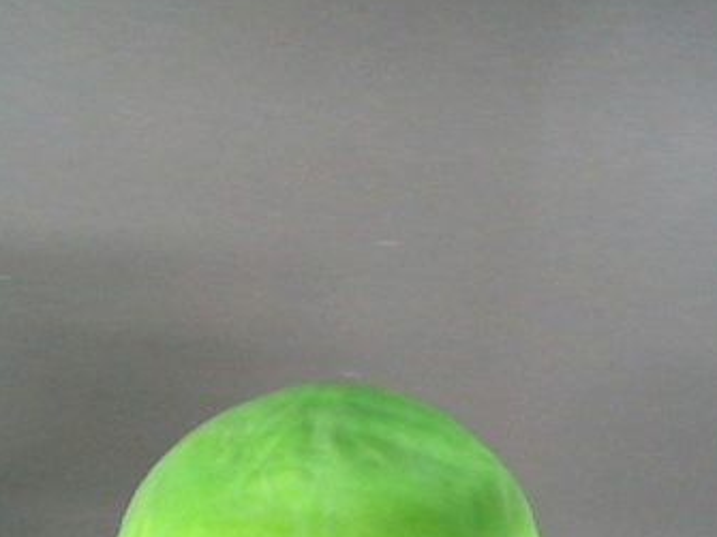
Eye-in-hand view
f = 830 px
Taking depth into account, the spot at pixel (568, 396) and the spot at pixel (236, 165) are 18.1 centimeters apart.
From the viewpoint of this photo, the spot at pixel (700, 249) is 36.1 centimeters away.
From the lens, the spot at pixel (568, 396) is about 37.5 centimeters away.
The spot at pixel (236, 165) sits 36.1 centimeters from the camera.
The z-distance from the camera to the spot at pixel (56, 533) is 39.5 centimeters.
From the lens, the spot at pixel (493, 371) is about 37.4 centimeters away.
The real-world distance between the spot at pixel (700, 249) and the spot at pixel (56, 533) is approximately 32.9 centimeters.
